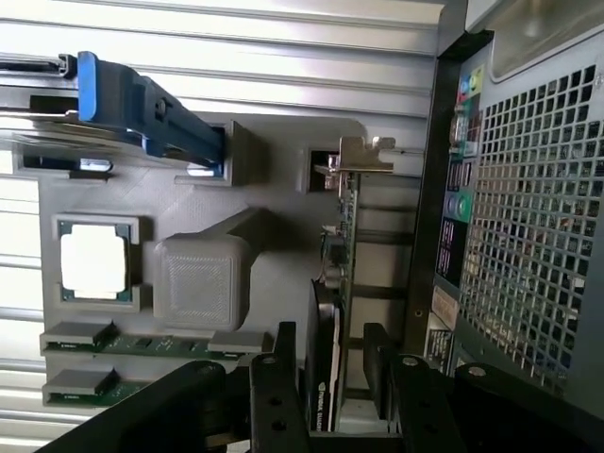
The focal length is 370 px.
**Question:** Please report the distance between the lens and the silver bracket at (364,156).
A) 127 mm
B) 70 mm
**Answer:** A) 127 mm

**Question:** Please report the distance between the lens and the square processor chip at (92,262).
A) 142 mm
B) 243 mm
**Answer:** B) 243 mm

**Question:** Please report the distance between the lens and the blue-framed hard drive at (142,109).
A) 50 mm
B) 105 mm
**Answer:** B) 105 mm

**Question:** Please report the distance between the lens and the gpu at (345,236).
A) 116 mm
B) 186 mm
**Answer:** B) 186 mm

